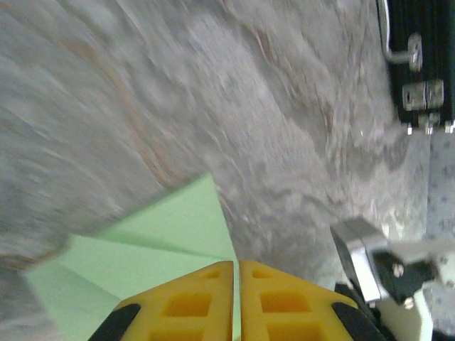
How far away along the pointing direction is the green paper at (178,236) from the gripper fingertips (centimetres)? Just the number. -> 5.4
Left or right: where is the green paper at (178,236) relative to the jaws? -> left
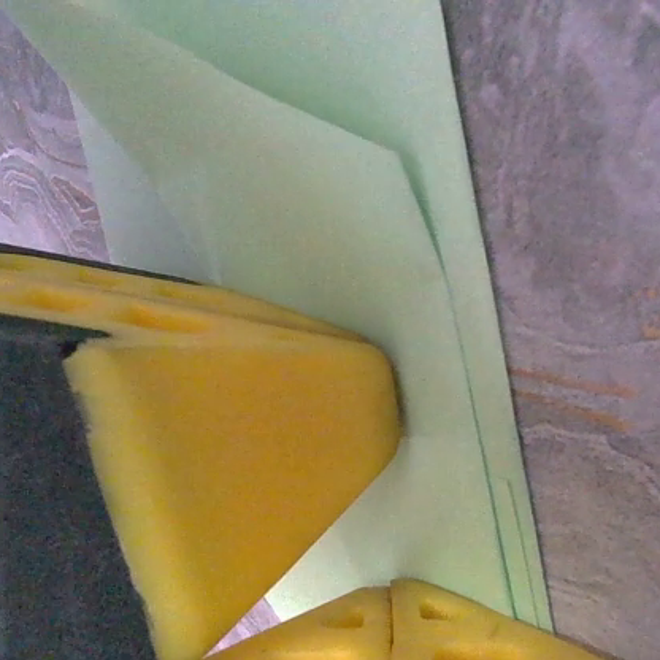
How far away along the pointing direction is the paper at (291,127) from the gripper fingertips (centimetres)? Just the number. -> 2.1
Left or right: where is the paper relative to the jaws? -> left
